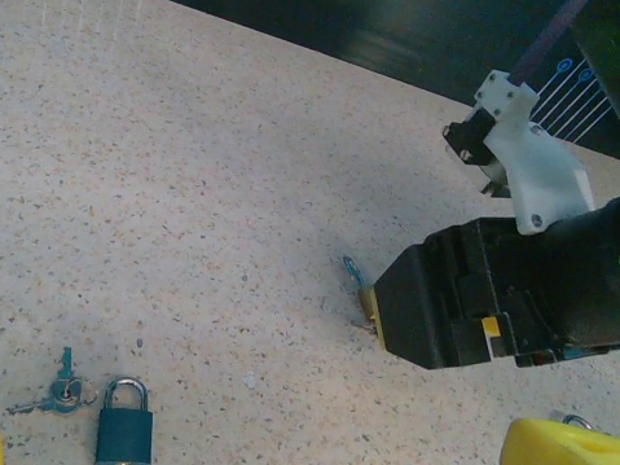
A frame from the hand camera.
Compared with the spot now at the image centre, does the teal-headed key near (62, 389) slip out of the picture earlier or later when the camera turns right?
earlier
Which side of the teal-headed key near (62, 389) is its near side to the gripper, left or right, as the camera sees it?
right
If you cut the picture in two and binned the half without the teal padlock near (123, 433), which half, right or left, did you bin?
right
